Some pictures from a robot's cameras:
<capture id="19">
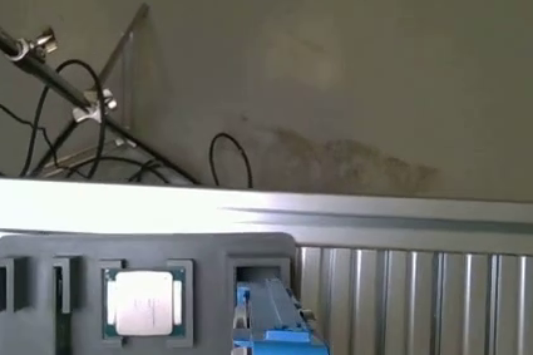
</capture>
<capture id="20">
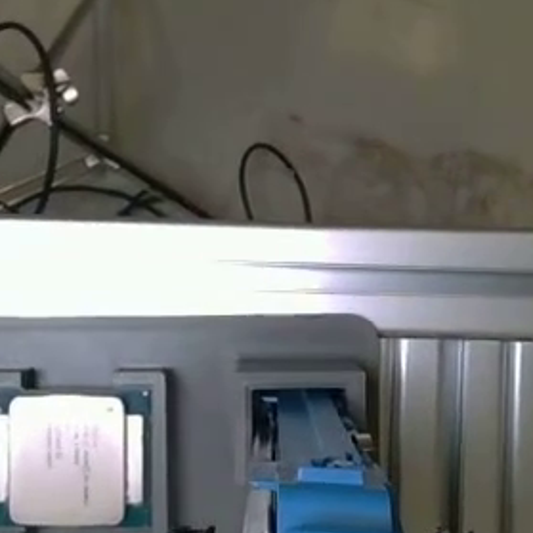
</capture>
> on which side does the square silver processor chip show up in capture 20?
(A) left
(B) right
A
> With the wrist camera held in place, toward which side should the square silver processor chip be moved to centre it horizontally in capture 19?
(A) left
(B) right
B
